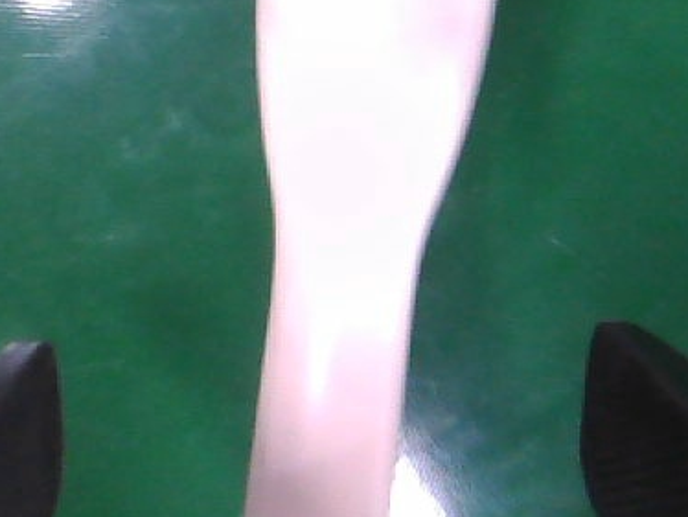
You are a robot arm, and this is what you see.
The range from the camera to the spot at pixel column 227, row 339 is 22.4 cm.
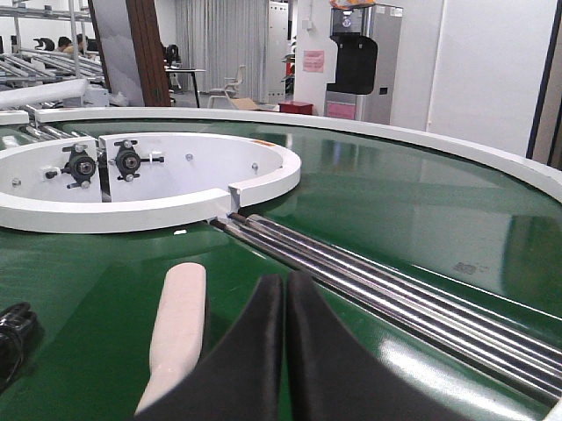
The range from the camera to the spot at pixel column 222, row 249 is 58.8 cm.
